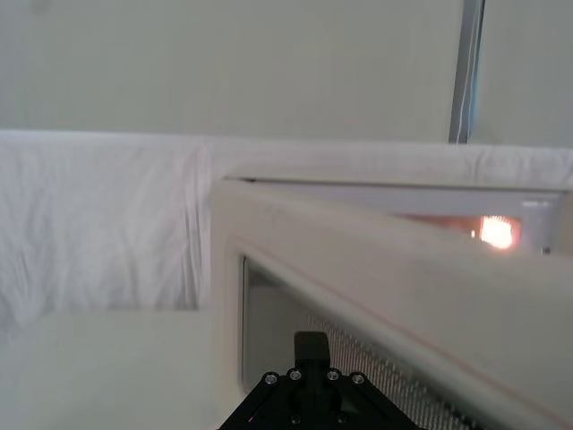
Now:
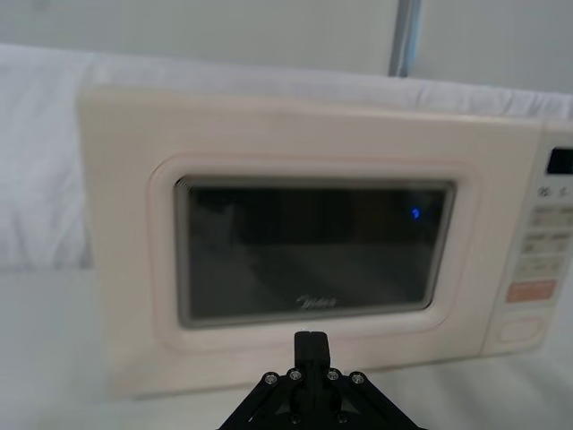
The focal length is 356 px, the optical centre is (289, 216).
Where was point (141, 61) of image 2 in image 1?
[236, 140]
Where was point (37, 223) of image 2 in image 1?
[147, 269]
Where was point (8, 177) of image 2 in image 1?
[131, 232]
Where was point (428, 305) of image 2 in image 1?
hidden
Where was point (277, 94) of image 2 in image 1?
[347, 163]
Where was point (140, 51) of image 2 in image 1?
[230, 128]
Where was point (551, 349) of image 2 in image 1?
out of view
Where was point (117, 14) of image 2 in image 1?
[215, 101]
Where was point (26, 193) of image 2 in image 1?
[142, 245]
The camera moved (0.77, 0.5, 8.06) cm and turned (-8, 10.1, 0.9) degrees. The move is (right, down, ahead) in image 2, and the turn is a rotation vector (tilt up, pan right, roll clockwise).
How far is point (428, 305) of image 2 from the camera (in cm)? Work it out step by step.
Match in image 1: hidden, so can't triangulate
Depth by eye: about 33.7 cm
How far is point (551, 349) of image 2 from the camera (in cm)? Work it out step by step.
Match in image 1: out of view, so can't triangulate
Depth by eye: about 40.0 cm
